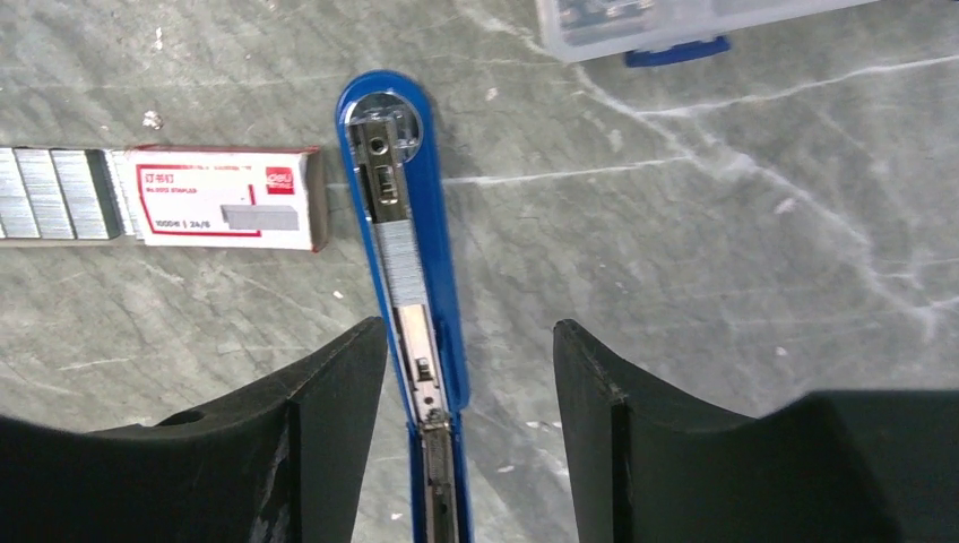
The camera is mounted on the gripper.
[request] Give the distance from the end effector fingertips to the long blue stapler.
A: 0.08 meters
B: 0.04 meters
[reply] A
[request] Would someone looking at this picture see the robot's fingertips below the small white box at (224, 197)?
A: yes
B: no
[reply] A
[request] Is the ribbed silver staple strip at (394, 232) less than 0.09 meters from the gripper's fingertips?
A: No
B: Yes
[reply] B
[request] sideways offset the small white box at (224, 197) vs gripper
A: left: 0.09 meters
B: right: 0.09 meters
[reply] A
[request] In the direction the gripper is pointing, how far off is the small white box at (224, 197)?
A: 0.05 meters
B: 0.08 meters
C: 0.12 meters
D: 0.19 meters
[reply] A
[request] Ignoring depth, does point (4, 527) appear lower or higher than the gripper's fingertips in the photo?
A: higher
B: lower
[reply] B
